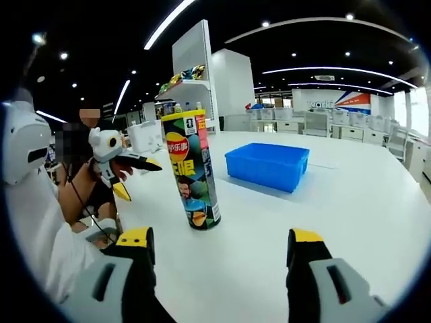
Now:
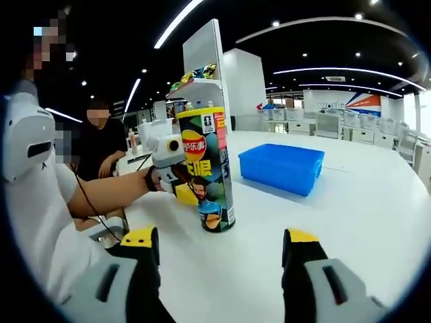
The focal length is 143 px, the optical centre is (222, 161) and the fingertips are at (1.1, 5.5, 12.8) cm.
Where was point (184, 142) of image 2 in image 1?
[168, 143]
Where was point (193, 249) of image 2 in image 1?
[181, 246]
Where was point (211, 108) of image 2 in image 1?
[196, 110]
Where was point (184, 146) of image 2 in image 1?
[168, 147]
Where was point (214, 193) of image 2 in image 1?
[198, 191]
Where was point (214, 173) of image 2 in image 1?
[197, 172]
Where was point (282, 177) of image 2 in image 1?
[267, 174]
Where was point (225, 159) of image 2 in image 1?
[207, 158]
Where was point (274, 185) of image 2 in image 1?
[259, 182]
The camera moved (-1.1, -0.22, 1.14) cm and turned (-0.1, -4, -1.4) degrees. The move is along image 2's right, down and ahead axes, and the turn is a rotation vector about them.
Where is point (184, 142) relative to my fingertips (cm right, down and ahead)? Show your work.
Match in image 1: (168, 143)
Lens distortion: small
With the camera's turn undone = (168, 143) rotated by (0.1, 4, 1.4) degrees = (180, 142)
Shift in x = 180 - 184 = -4 px, too small to triangulate
Depth by eye ~ 18.8 cm
Right of the camera ~ -5.2 cm
Down from the camera ~ -2.6 cm
Offset = (right, down, depth) - fingertips = (-5.2, -2.6, 18.8) - (1.1, 5.5, 12.8) = (-6.3, -8.1, 6.0) cm
If I closed now, would that point be between the fingertips? no
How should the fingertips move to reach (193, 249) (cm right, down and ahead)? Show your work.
Match in image 1: (181, 246)
Lens distortion: too large to triangulate
Depth by eye ~ 20.2 cm
Right of the camera ~ -4.9 cm
Down from the camera ~ 14.7 cm
Offset = (right, down, depth) - fingertips = (-4.9, 14.7, 20.2) - (1.1, 5.5, 12.8) = (-6.0, 9.2, 7.4) cm
If I closed now, would that point be between the fingertips? no
